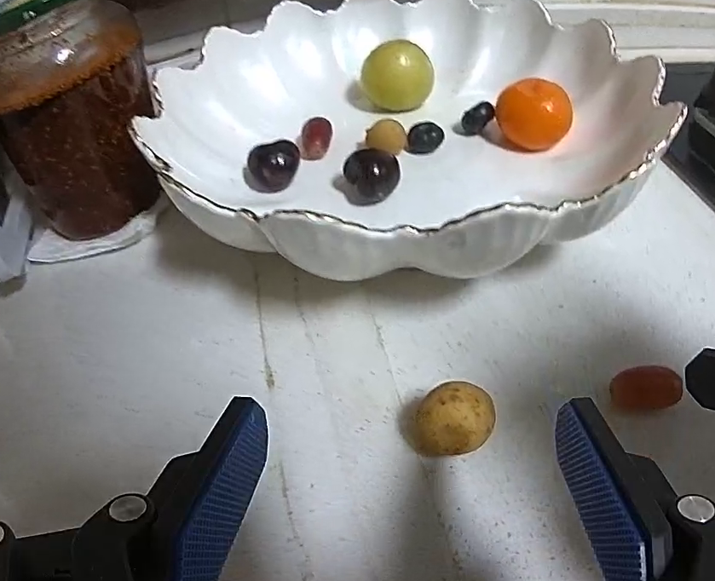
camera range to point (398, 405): 19.6 cm
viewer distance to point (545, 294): 22.5 cm
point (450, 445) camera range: 16.8 cm
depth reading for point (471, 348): 21.0 cm
